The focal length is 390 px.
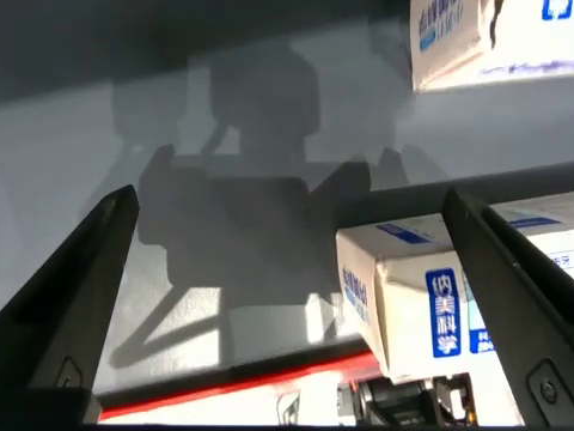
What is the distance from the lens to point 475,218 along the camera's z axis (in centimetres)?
10.9

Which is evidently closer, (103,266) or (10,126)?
(103,266)

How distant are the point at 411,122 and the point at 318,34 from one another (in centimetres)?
5.6

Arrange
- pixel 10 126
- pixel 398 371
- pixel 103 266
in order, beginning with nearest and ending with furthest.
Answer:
pixel 103 266 < pixel 398 371 < pixel 10 126

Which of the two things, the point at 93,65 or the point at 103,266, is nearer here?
the point at 103,266

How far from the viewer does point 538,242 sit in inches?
5.04

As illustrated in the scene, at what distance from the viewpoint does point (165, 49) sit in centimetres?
16.6

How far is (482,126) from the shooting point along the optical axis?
179mm

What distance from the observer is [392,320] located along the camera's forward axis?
0.400ft

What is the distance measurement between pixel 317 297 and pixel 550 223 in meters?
0.092

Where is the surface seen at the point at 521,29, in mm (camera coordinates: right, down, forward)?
(69, -55, 121)

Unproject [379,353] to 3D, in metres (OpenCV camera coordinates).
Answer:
(0.030, 0.045, 0.129)

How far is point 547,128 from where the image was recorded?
0.181m

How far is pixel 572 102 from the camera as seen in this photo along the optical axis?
181mm

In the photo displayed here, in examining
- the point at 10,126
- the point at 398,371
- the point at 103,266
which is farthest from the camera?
the point at 10,126

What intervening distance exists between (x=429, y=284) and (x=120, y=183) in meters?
0.129

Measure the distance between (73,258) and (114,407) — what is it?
0.377ft

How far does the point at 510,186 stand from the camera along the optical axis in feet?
0.598

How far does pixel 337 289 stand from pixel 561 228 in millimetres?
85

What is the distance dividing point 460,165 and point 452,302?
80 millimetres

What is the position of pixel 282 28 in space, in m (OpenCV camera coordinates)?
(-0.002, -0.080, 0.169)

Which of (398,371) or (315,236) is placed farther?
(315,236)

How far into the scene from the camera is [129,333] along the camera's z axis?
6.69 inches
